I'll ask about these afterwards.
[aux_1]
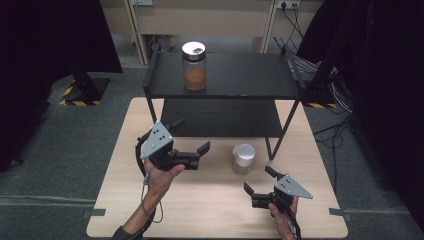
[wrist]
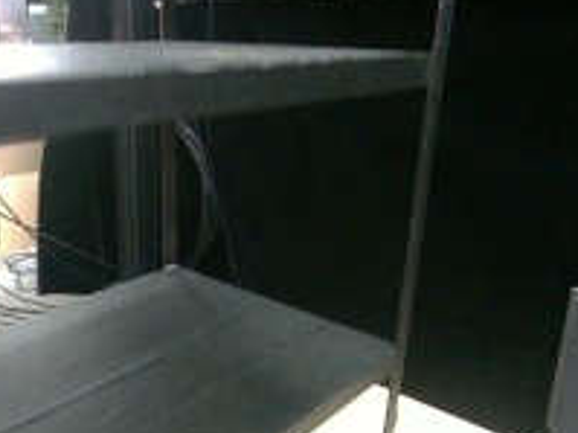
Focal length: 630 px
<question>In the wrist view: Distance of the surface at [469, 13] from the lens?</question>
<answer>Close to 113 cm.</answer>
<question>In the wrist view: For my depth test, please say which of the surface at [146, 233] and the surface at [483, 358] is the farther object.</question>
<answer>I think the surface at [146, 233].</answer>
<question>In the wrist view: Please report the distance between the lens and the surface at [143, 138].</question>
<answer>That's 153 cm.</answer>
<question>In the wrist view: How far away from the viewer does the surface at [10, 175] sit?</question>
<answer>Estimated at 172 cm.</answer>
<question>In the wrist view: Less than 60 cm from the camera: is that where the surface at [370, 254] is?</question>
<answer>No.</answer>
